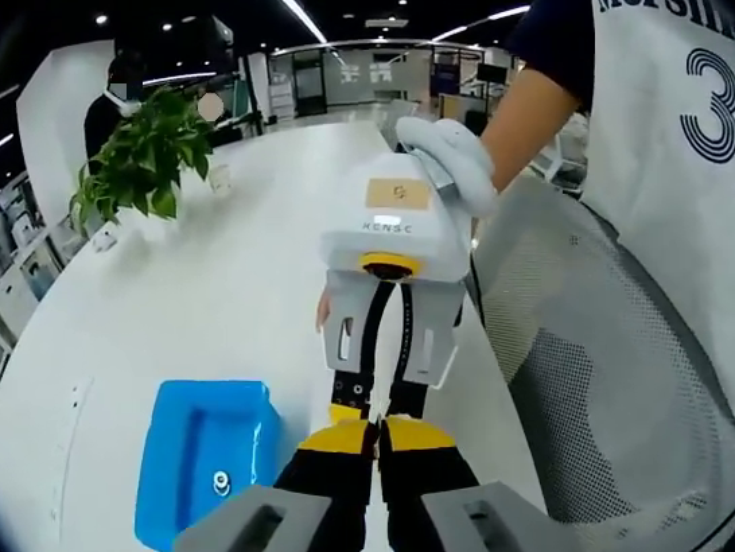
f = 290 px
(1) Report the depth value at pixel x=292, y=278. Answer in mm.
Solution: 402 mm
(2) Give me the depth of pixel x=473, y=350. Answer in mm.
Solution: 285 mm
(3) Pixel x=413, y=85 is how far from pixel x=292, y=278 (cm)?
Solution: 633.0 cm
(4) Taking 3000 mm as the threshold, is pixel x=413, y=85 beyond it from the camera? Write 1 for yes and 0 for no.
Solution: 1
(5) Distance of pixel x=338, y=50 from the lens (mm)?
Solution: 4587 mm
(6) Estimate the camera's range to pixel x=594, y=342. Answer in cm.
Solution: 20.7 cm
